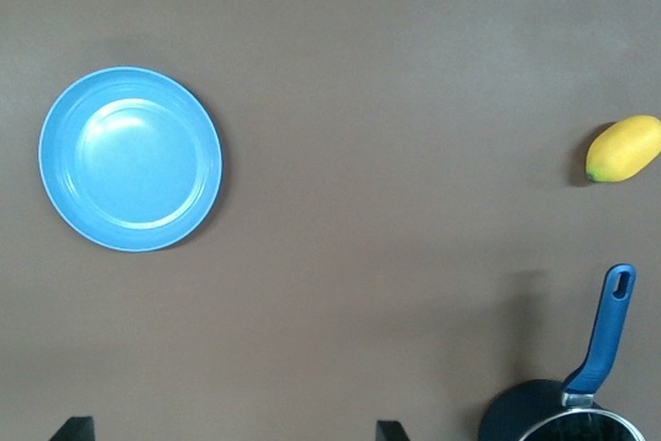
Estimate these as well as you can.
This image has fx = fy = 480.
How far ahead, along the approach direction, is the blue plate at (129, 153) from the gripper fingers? 15.6 in
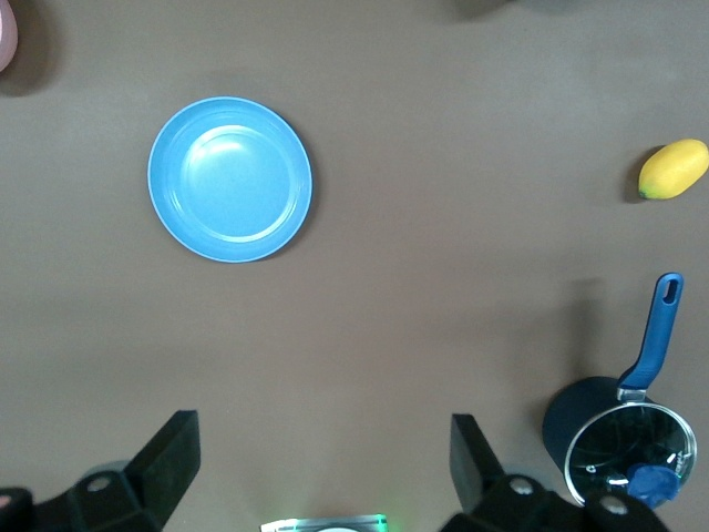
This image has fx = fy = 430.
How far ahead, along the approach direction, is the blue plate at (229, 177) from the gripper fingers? 15.6 in
